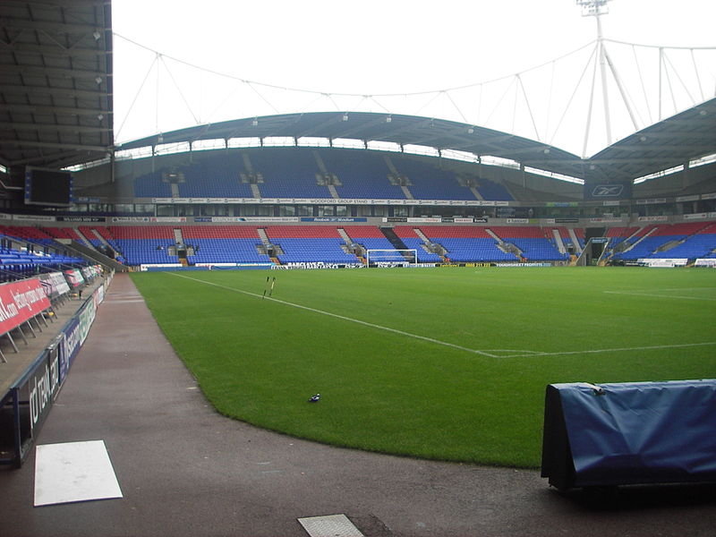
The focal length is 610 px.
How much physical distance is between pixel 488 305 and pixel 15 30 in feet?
75.3

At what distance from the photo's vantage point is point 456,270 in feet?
190

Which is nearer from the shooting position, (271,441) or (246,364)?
(271,441)

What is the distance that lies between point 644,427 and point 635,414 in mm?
129

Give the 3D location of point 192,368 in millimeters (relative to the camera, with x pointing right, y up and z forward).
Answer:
(-3126, -1889, 11609)

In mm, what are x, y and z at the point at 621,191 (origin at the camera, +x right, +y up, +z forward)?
(33817, 9933, 78688)

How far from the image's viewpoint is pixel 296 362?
12.0 metres

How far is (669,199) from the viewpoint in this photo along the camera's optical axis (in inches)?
3056

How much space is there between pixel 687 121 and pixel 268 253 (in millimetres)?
45577

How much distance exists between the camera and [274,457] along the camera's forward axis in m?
6.61

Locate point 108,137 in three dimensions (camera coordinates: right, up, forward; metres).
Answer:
(-18.25, 9.60, 44.91)

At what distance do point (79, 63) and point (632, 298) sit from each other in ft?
92.3

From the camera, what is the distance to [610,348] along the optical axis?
42.4ft

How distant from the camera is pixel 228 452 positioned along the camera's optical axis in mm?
6797

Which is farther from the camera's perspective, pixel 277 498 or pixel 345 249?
pixel 345 249

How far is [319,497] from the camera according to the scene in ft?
18.1

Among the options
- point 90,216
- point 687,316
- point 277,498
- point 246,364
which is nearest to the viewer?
point 277,498

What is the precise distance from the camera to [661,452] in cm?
550

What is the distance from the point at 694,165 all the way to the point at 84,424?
82.7 meters

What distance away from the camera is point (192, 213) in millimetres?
76938

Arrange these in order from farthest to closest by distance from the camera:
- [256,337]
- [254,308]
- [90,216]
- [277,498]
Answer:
[90,216] → [254,308] → [256,337] → [277,498]

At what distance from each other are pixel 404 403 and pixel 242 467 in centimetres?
304

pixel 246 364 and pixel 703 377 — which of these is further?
pixel 246 364
